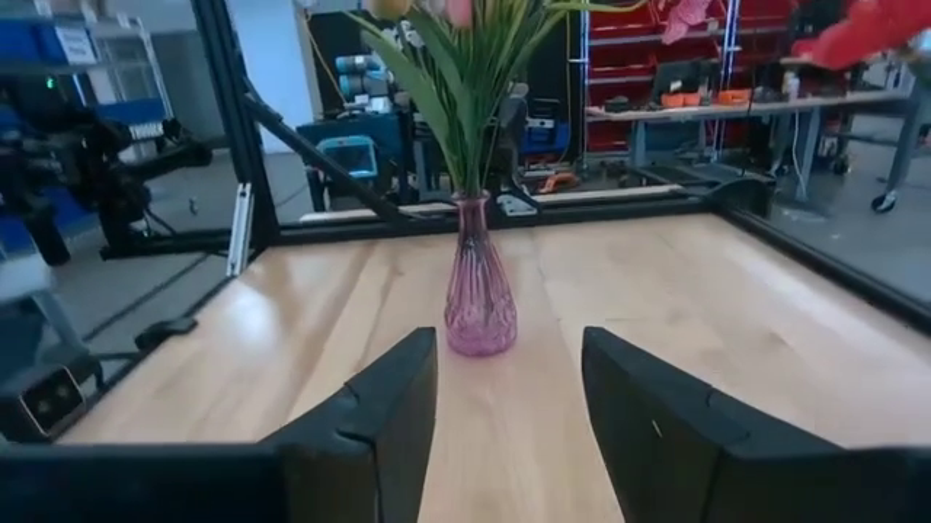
[request] How far is the pink vase @ <480, 299> from where the fingertips are? Round it.
[reply] 32 centimeters.
